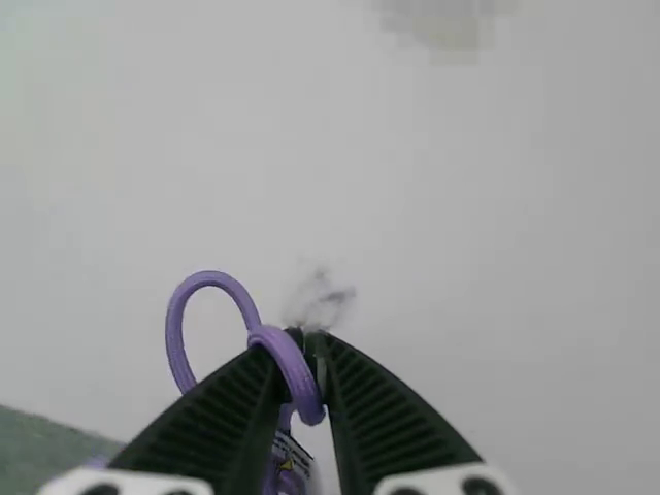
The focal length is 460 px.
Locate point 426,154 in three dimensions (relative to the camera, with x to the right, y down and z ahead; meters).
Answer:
(0.050, -0.055, 0.270)

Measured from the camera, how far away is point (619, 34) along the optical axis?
239 mm

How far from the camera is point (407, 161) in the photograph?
0.272 m

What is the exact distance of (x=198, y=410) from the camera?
0.092 meters

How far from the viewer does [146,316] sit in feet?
1.061

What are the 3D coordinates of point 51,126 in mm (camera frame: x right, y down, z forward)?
(-170, -72, 275)

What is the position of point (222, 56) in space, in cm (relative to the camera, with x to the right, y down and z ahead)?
(-6.3, -10.4, 25.2)

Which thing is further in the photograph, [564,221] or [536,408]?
[536,408]

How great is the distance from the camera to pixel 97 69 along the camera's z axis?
0.851 feet

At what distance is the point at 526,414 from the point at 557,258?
0.118 meters

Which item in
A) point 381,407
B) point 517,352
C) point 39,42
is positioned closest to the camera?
point 381,407

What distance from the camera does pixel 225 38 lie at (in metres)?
0.248

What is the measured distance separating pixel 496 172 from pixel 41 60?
265mm

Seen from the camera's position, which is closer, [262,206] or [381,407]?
[381,407]

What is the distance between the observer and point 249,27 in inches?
9.65

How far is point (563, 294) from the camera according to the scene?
296mm

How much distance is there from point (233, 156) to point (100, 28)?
95mm

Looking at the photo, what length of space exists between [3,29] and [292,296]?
0.736 feet

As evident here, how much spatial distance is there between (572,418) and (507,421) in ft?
0.144

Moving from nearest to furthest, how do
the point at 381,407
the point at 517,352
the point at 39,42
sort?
the point at 381,407, the point at 39,42, the point at 517,352

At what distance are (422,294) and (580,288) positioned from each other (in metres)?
0.098

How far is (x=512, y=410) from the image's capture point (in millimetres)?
330

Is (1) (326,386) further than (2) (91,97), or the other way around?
(2) (91,97)
